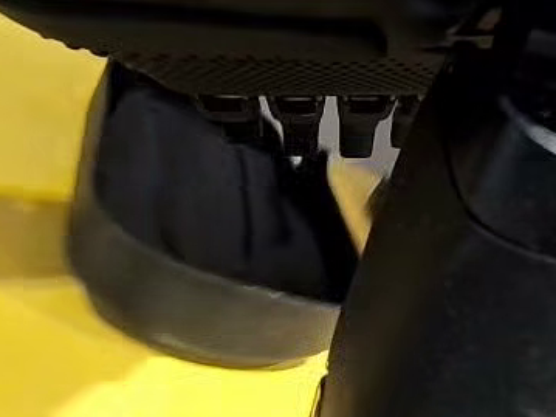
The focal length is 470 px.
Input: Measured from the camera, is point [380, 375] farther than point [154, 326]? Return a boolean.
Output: False
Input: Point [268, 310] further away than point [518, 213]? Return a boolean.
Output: True
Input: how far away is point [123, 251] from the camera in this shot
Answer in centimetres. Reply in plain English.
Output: That's 17.4 cm.
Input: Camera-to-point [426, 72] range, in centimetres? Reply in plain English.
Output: Looks like 6.8 cm.
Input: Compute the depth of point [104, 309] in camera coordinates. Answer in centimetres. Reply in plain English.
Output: Maybe 20.0 cm.
